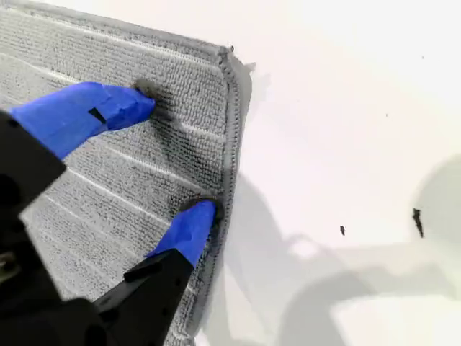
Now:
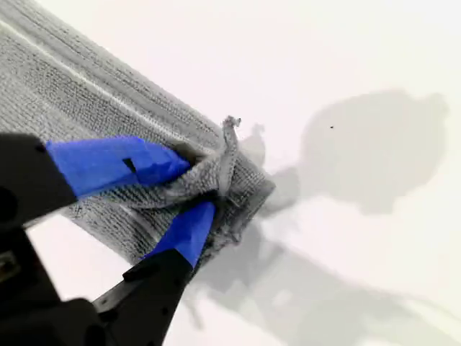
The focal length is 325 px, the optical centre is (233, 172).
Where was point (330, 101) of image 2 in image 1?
out of view
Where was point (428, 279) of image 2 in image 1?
out of view
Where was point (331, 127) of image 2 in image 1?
out of view
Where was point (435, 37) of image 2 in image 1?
out of view
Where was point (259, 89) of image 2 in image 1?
out of view
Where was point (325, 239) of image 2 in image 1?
out of view
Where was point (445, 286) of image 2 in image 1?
out of view
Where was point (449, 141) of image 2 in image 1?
out of view
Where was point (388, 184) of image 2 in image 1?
out of view
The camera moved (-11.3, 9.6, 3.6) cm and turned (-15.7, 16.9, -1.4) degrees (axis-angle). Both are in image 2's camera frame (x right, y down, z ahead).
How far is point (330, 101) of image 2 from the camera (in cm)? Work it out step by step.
Same point in image 1: out of view, so can't triangulate
Depth ≈ 14.7 cm
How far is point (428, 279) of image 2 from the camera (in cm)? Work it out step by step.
Same point in image 1: out of view, so can't triangulate
Depth ≈ 15.5 cm
